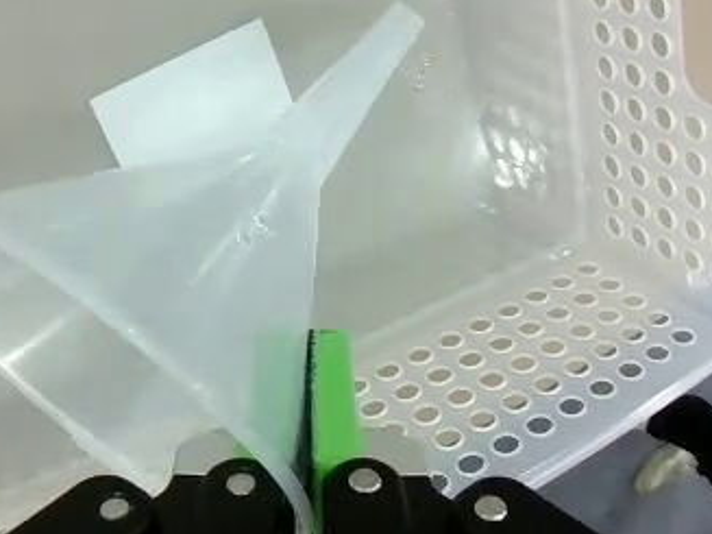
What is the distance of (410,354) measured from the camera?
0.264m

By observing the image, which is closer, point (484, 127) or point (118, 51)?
point (118, 51)

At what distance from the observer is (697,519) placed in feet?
7.617

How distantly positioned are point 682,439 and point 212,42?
1897mm

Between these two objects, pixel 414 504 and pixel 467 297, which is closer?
pixel 414 504

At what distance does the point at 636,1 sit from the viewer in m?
0.218

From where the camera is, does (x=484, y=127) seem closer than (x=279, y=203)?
No

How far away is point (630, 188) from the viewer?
0.839 feet

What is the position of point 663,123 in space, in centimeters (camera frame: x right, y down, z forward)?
(9.6, -4.3, 23.1)

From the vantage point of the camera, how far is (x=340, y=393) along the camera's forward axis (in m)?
0.127

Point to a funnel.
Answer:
(149, 269)

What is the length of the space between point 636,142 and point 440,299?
3.30 inches

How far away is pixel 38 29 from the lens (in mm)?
176

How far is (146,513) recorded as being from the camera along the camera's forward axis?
0.327 feet

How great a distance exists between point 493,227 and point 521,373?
0.052 meters

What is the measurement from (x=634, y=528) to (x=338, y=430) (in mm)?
2305

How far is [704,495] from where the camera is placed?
226.2 cm

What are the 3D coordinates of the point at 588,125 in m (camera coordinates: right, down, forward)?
(0.081, -0.047, 0.262)
